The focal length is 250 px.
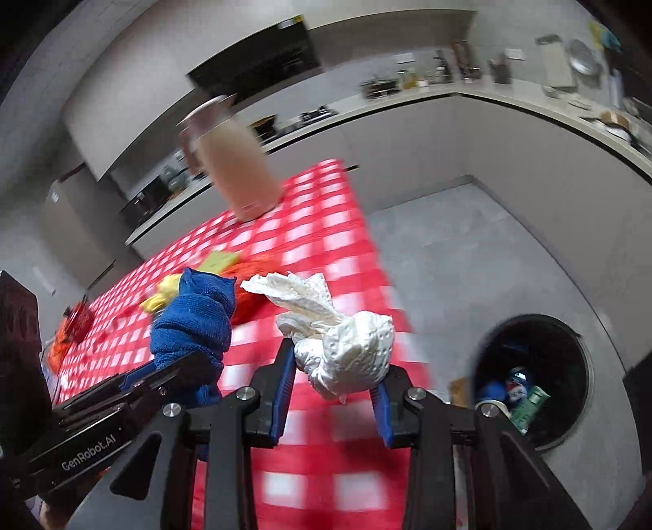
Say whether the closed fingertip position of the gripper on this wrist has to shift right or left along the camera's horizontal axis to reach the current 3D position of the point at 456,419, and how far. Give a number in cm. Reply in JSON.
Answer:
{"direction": "right", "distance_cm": 4.2}

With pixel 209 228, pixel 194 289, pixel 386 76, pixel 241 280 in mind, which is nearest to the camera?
pixel 194 289

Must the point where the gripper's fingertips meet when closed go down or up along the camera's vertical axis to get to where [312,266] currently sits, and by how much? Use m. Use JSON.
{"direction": "up", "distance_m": 0.055}

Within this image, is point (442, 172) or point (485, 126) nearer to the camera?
point (485, 126)

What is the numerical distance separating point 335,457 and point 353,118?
1715mm

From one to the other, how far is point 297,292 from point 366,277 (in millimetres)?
158

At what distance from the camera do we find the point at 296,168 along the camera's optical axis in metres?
1.571

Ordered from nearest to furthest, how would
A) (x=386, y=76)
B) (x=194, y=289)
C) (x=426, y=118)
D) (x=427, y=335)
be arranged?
(x=194, y=289), (x=427, y=335), (x=426, y=118), (x=386, y=76)

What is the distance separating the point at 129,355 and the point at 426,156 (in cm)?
193.8

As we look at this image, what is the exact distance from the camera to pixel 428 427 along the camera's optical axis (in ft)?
0.198

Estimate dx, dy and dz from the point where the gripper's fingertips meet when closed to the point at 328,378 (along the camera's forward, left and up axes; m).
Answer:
(-0.044, 0.001, 0.002)

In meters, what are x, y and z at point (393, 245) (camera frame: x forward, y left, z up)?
(1.585, -0.422, 0.232)

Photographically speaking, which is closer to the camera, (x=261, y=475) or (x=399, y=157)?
(x=261, y=475)

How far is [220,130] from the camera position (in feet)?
1.177

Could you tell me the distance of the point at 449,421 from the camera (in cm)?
6.1

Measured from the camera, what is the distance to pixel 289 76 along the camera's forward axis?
1489 millimetres

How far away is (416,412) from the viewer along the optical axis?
7.0 centimetres

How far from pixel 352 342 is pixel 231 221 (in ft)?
1.779

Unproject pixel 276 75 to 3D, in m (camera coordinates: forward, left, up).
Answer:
(1.455, 0.409, 1.622)

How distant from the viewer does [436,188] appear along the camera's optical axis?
1747 millimetres

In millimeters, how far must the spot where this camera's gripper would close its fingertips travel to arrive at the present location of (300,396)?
95

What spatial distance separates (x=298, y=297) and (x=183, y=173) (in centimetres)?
240.0

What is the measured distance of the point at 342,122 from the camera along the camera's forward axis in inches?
54.74

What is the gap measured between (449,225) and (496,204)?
44.8cm

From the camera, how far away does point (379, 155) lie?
155.0 centimetres

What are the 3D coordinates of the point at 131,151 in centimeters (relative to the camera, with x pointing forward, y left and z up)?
(163.2, 192.9, 126.8)

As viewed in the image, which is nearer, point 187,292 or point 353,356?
point 353,356
